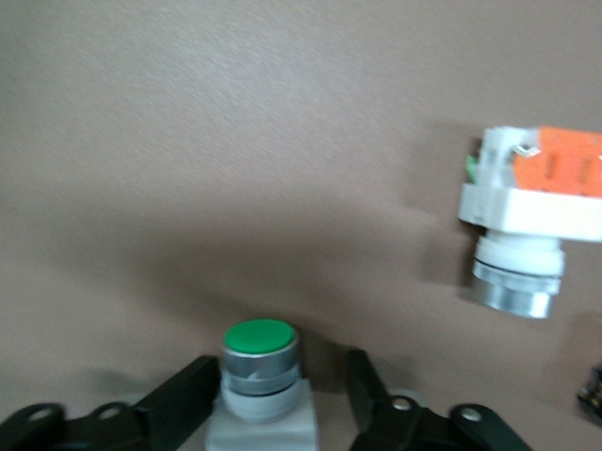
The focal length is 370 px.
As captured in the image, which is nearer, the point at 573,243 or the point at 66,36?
the point at 66,36

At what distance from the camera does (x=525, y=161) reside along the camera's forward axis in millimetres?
116

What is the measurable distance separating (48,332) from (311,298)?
0.325 ft

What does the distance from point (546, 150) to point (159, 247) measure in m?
0.135

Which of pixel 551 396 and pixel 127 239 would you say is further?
pixel 551 396

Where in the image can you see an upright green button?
(261, 357)

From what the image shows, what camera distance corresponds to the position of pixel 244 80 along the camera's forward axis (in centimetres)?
12.5

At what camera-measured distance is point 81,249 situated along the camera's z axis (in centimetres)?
13.0

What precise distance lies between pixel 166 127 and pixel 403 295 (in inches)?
4.27

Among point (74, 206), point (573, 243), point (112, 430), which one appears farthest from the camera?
point (573, 243)

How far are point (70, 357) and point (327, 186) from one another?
4.59 inches

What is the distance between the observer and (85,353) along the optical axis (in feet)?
0.449

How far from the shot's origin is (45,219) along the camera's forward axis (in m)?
0.127

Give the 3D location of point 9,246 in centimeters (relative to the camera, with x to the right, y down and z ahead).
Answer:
(-10.4, 0.6, 12.8)

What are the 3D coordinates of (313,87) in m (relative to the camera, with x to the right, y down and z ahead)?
(0.003, -0.050, 0.128)

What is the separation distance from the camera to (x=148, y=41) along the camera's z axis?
0.120 meters

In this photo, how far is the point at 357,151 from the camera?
13.3 cm

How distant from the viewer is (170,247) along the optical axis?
0.436 feet
